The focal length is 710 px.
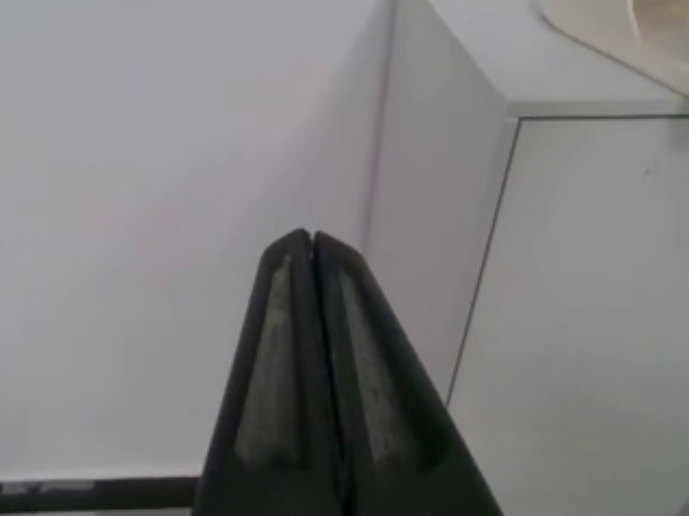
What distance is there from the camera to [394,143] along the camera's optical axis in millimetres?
537

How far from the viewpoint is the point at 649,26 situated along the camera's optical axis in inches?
15.41

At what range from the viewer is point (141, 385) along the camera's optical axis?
72.0cm

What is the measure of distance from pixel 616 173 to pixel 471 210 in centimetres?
7.1

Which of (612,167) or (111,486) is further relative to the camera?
(111,486)

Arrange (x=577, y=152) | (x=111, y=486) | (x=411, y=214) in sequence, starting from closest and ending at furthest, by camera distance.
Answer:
(x=577, y=152) < (x=411, y=214) < (x=111, y=486)

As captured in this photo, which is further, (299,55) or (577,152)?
(299,55)

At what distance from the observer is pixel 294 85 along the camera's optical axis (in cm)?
54.6

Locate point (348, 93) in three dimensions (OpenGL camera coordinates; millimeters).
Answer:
(2, 127, -557)

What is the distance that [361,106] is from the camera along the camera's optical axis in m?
0.566

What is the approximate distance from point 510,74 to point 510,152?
42mm

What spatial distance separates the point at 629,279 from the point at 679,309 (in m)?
0.045

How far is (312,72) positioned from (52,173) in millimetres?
225

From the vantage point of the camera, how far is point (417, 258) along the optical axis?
49.0cm

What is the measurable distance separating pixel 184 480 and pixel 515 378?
0.513 meters

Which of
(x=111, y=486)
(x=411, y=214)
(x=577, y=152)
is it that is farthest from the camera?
(x=111, y=486)

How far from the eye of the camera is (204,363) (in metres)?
0.714

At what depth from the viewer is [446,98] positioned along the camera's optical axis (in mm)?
420

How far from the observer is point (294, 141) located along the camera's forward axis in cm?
57.5

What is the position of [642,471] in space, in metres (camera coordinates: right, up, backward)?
(0.213, -0.155, -0.532)

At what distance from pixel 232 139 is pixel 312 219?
10.5 cm

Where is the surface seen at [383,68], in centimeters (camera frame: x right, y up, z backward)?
(2.8, 14.4, -55.0)

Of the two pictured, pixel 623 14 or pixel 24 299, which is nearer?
pixel 623 14
